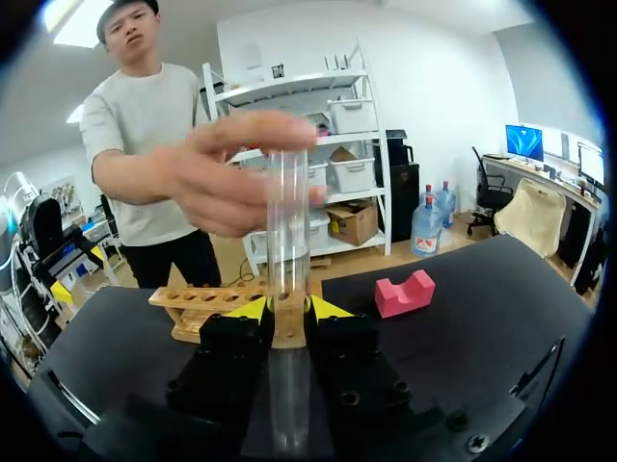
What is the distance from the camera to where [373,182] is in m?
1.500

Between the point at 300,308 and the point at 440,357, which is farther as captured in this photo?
the point at 440,357

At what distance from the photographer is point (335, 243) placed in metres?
1.619

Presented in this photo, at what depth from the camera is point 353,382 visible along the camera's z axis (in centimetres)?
5.0

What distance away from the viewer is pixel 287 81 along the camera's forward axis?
113.3cm

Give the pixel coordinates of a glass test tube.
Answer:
[287,261]

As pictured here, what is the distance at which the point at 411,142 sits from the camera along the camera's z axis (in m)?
1.672

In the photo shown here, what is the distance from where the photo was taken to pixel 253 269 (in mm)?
1705

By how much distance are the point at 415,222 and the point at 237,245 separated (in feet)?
6.183

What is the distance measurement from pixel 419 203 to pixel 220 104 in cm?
185.8

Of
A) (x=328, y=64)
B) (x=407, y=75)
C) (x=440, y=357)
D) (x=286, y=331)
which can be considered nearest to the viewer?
(x=286, y=331)

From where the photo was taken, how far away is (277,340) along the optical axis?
0.088 metres

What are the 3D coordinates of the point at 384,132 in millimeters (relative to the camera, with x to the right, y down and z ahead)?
(617, -639, 1219)

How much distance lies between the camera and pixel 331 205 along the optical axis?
164.8 cm

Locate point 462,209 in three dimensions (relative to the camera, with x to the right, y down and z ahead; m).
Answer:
(2.076, -0.184, 1.904)

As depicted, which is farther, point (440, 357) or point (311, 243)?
point (311, 243)

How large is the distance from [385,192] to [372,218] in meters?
0.245

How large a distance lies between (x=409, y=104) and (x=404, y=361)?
213.2 cm
